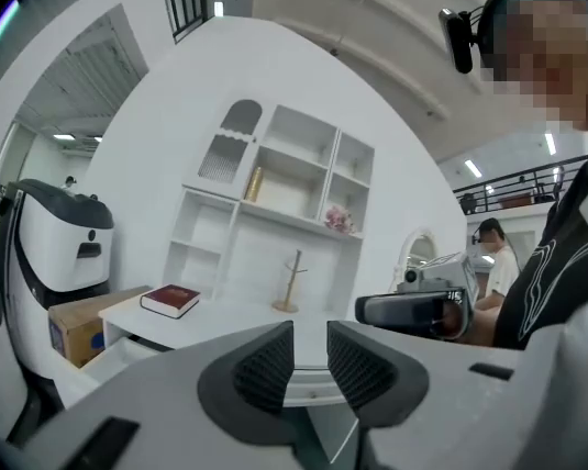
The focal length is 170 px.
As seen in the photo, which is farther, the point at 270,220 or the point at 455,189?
the point at 455,189

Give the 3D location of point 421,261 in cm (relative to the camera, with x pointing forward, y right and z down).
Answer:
(137.7, 127.1, 26.2)

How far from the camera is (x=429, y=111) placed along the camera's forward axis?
3.30 m

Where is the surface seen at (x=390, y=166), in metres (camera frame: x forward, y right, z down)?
(1.334, 0.883, -0.648)

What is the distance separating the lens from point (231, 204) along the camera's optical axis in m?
0.81

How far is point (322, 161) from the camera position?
3.453 feet

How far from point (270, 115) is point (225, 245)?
0.75 meters

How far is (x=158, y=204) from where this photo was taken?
2.988ft

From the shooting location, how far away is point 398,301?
4.97 inches

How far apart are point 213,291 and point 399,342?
81.2 centimetres

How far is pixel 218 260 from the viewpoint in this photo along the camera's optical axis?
96.4cm

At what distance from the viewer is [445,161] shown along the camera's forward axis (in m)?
3.32

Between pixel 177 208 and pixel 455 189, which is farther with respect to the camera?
pixel 455 189

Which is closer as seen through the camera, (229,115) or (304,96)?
(229,115)

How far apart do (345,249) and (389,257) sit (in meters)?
0.50

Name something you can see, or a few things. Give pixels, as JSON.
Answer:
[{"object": "drawer", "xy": [113, 356]}]

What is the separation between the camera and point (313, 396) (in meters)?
0.34

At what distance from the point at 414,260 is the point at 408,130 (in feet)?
4.82
